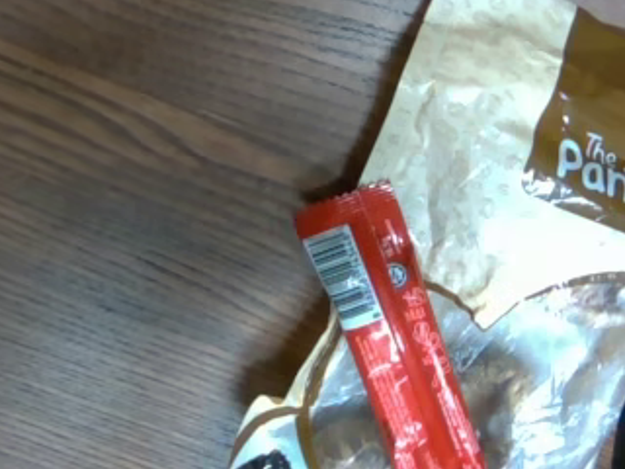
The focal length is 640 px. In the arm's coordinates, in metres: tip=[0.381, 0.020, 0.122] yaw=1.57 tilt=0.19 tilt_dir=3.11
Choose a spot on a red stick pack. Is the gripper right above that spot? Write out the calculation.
Red stick pack: at (350, 227)
Going straight down, the gripper lands at: (264, 198)
Offset right in the image ≈ 0.027 m
Offset up in the image ≈ -0.005 m
Image right, in the arm's axes = (cos(yaw), sin(yaw)) = (cos(1.57), sin(1.57)) = (0.001, 1.000)
Image up, in the arm's axes = (-sin(yaw), cos(yaw)) = (-1.000, 0.001)
Move = offset right × image right + offset up × image up = 0.027 × (0.001, 1.000) + (-0.005) × (-1.000, 0.001) = (0.005, 0.027) m
Target = tip + move = (0.381, 0.020) + (0.005, 0.027) = (0.386, 0.047) m
Length of the move = √(0.005² + 0.027²) = 0.027 m
Lined up (within 0.02 m)? 0.027 ≥ 0.02, so no
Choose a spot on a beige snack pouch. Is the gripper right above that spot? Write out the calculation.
Beige snack pouch: at (614, 184)
Going straight down, the gripper lands at: (264, 198)
Offset right in the image ≈ 0.106 m
Offset up in the image ≈ 0.012 m
Image right, in the arm's axes = (cos(yaw), sin(yaw)) = (cos(1.57), sin(1.57)) = (0.001, 1.000)
Image up, in the arm's axes = (-sin(yaw), cos(yaw)) = (-1.000, 0.001)
Move = offset right × image right + offset up × image up = 0.106 × (0.001, 1.000) + 0.012 × (-1.000, 0.001) = (-0.012, 0.106) m
Target = tip + move = (0.381, 0.020) + (-0.012, 0.106) = (0.369, 0.126) m
Length of the move = √((-0.012)² + 0.106²) = 0.107 m
Lined up (within 0.02 m)? 0.107 ≥ 0.02, so no
